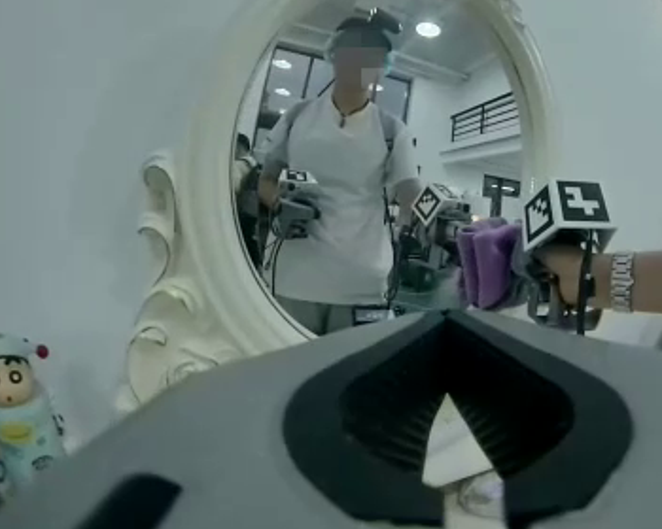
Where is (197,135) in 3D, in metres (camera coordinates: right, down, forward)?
(-0.149, -0.126, 0.291)

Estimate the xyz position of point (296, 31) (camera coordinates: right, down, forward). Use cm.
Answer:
(-6.6, -28.2, 29.4)

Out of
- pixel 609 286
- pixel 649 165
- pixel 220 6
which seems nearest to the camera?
pixel 609 286

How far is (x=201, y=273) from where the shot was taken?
32.6 cm

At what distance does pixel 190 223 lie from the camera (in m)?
0.311

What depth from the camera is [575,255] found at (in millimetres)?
224

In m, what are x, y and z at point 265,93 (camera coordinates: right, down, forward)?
(-0.093, -0.201, 0.323)

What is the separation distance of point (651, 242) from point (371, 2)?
99.9 cm

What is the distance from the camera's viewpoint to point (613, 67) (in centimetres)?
34.2

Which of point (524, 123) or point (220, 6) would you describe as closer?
point (220, 6)

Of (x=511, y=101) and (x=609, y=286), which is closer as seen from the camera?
(x=609, y=286)

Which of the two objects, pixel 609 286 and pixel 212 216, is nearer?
pixel 609 286

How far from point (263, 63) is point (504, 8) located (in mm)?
382

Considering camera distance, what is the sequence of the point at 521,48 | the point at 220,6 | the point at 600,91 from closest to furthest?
the point at 220,6 < the point at 521,48 < the point at 600,91

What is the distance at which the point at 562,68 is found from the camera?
31.9 centimetres

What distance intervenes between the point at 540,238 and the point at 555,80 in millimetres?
359

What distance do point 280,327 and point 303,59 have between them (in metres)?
0.339

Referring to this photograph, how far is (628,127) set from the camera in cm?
39.3

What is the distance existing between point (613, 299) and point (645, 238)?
68.3 cm

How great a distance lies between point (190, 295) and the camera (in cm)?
32.7

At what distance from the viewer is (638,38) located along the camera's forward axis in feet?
1.113

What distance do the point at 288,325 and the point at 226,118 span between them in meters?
0.257

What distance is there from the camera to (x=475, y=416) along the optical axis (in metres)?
0.097
